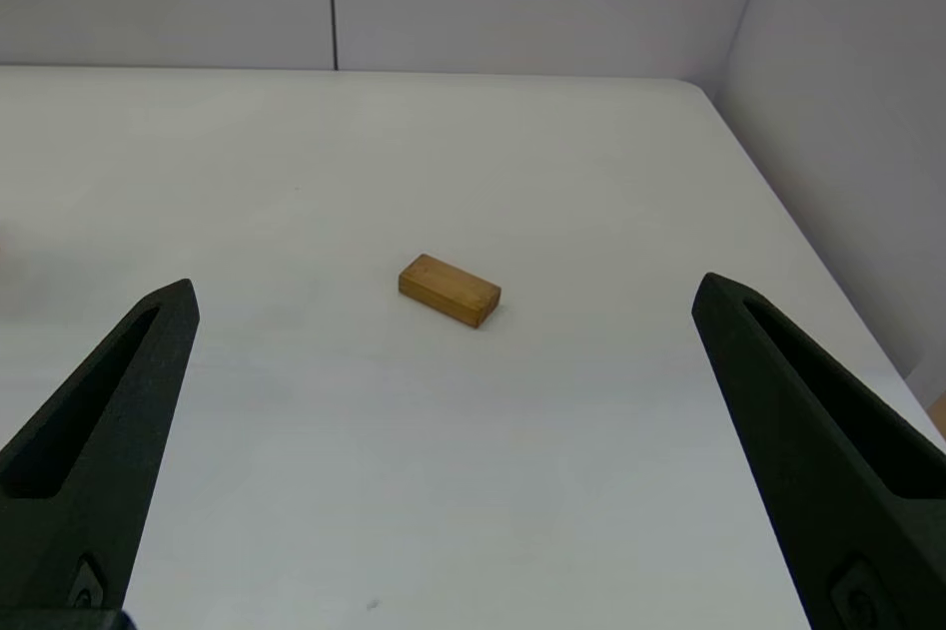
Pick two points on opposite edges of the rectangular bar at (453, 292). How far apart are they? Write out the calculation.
Physical span ≈ 6.3 cm
Edges: (404, 269), (494, 311)
Span in the image = √((494 - 404)² + (311 - 269)²) = 99 px
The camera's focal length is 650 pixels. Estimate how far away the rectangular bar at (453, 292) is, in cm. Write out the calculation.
Distance from the camera = focal length × physical span / span in the image = 650 × 6.3 / 99 = 41.4 cm
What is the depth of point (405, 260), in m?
0.445
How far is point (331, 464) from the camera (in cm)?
32.5
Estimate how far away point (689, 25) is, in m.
0.624
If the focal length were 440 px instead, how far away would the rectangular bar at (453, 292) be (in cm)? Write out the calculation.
Distance from the camera = focal length × physical span / span in the image = 440 × 6.3 / 99 = 28.0 cm
